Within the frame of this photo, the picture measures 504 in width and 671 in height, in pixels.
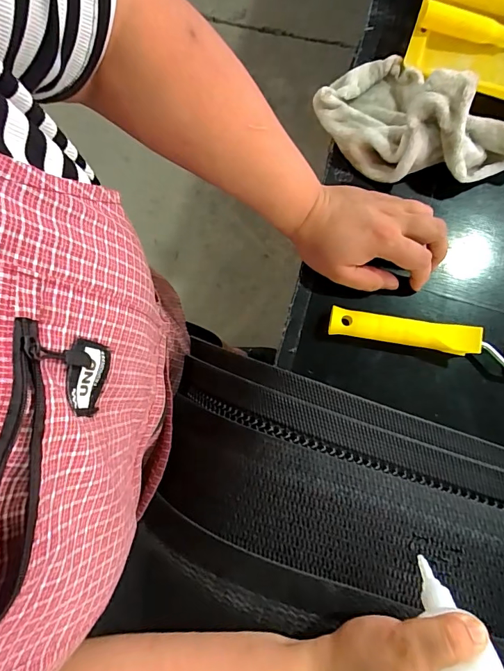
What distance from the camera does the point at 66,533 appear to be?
0.20m

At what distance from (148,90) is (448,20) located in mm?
317

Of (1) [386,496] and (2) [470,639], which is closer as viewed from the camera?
(2) [470,639]

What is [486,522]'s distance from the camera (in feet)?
1.13

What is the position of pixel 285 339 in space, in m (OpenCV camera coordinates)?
(0.033, 0.003, 0.399)

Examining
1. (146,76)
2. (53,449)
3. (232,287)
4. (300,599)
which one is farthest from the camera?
(232,287)

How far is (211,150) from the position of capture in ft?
1.01

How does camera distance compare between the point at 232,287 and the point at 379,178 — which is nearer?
the point at 379,178

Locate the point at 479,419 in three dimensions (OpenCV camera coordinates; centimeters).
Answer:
(21.1, 7.6, 37.4)

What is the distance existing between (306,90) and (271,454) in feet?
4.37

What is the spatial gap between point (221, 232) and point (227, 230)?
21mm

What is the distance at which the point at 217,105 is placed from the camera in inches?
11.26

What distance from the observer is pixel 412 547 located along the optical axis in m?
0.34

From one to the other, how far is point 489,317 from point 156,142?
34.2 cm

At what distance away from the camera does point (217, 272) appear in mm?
1311

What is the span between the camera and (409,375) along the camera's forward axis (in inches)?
15.09

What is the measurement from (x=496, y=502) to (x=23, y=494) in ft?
1.18

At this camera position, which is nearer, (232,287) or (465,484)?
(465,484)

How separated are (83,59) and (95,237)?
115 millimetres

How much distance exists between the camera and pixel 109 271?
22.1 centimetres

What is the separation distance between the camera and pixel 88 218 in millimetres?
211

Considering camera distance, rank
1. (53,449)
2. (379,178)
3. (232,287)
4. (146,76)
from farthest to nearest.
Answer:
1. (232,287)
2. (379,178)
3. (146,76)
4. (53,449)

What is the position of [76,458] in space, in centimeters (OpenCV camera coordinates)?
(-8.2, 5.7, 19.7)
